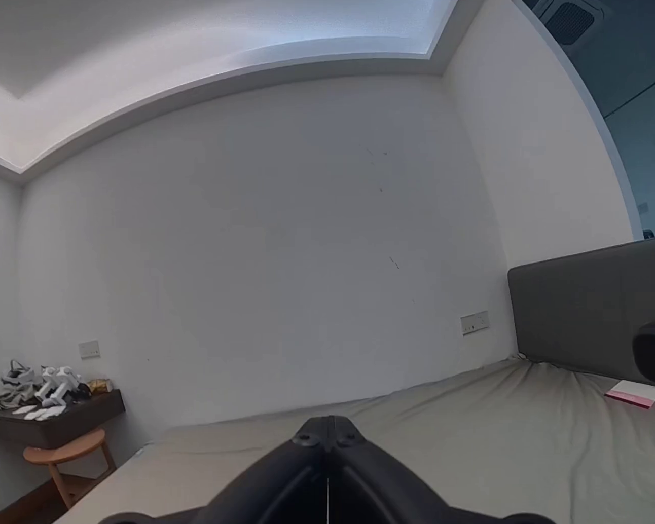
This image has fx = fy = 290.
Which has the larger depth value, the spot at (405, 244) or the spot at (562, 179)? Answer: spot at (405, 244)
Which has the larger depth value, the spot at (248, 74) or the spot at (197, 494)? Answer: spot at (248, 74)
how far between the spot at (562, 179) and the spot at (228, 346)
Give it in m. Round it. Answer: 1.8
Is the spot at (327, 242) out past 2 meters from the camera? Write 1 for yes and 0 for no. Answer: 0
